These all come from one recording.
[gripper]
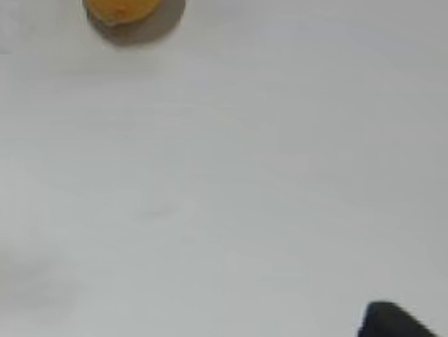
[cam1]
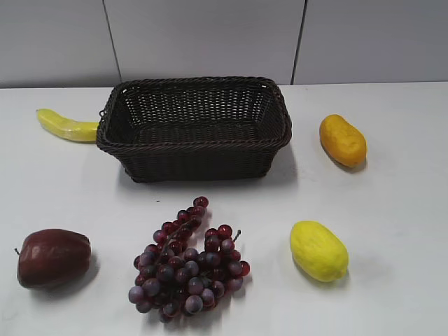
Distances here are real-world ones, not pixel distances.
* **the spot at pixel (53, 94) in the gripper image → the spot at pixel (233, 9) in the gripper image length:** 13 cm
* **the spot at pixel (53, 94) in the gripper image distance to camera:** 44 cm
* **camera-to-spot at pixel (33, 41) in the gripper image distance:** 47 cm
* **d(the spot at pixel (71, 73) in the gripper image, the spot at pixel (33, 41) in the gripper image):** 3 cm
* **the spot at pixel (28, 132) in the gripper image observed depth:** 43 cm
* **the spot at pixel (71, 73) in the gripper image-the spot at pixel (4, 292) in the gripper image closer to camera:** The spot at pixel (4, 292) in the gripper image
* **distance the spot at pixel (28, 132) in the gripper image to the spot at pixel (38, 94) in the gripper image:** 3 cm
